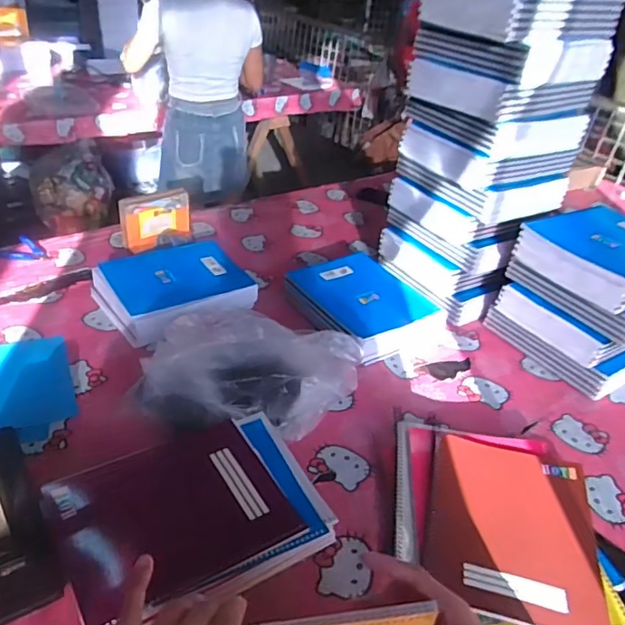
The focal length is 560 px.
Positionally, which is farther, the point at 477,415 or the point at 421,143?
the point at 421,143

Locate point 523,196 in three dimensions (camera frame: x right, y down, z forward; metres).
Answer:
(0.385, -0.211, 1.038)

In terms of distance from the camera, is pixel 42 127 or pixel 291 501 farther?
pixel 42 127

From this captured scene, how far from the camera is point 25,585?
595mm

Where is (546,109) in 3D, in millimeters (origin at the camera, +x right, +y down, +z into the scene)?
(402, -348, 981)

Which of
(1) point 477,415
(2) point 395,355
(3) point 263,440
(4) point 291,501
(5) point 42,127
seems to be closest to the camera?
(4) point 291,501

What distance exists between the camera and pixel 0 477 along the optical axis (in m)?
0.635

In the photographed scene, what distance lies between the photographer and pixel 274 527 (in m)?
0.644

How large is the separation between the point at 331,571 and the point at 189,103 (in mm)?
1977

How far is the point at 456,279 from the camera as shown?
44.82 inches

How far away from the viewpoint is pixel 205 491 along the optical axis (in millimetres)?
671

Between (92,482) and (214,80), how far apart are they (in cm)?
187.1

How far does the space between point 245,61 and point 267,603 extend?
2.107m

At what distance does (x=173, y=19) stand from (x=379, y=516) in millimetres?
1936

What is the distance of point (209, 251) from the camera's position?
3.903 ft

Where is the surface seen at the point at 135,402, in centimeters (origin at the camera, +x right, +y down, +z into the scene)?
(-27.9, 14.1, 86.4)

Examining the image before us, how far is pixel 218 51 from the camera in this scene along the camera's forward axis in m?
2.103

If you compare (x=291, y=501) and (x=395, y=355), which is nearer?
(x=291, y=501)

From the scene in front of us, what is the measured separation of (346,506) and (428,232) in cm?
61.3

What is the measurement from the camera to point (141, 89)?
7.755ft

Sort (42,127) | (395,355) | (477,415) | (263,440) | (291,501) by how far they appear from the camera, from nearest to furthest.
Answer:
1. (291,501)
2. (263,440)
3. (477,415)
4. (395,355)
5. (42,127)

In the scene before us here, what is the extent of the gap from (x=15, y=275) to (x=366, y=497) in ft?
2.810

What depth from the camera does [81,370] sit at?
935 millimetres
